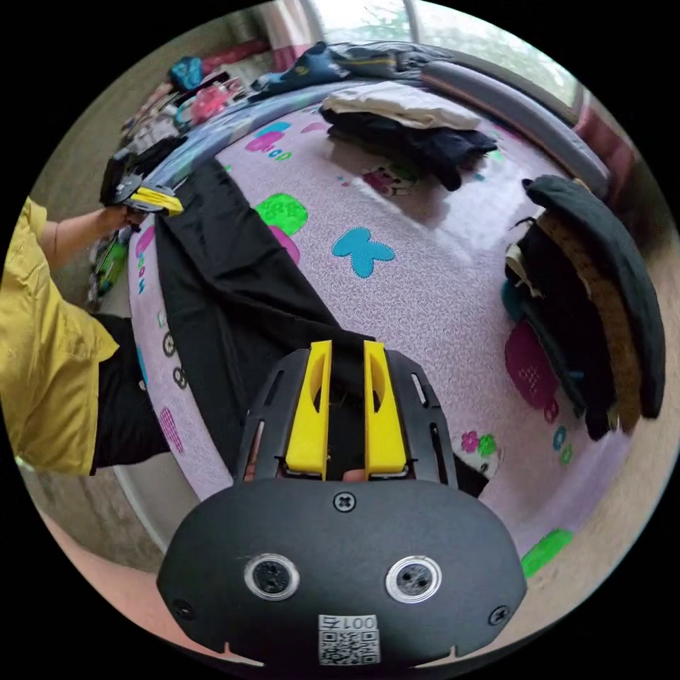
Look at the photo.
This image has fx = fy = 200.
the depth at the spot at <283, 185>, in m? 0.361 m.
how far away is the spot at <210, 227> from the camera in this shot
Give it in m. Approximately 0.355 m.
Measure the straight-line distance from the spot at <472, 420> to the spot at <306, 193>. Give it in m. Somewhere around 0.519 m.
Does the gap between the lens and the spot at <306, 193> exceed 0.8 m? Answer yes or no. no
Where along the depth axis is the spot at <261, 183>, counting from the camera, in m? I'd say 0.376 m.
Is the separation between the spot at <184, 331> and the camera under 0.57 m? Answer yes or no. yes
In the actual world, the spot at <261, 183> is how far from the spot at <283, 185>, in m? About 0.081 m, straight-line.
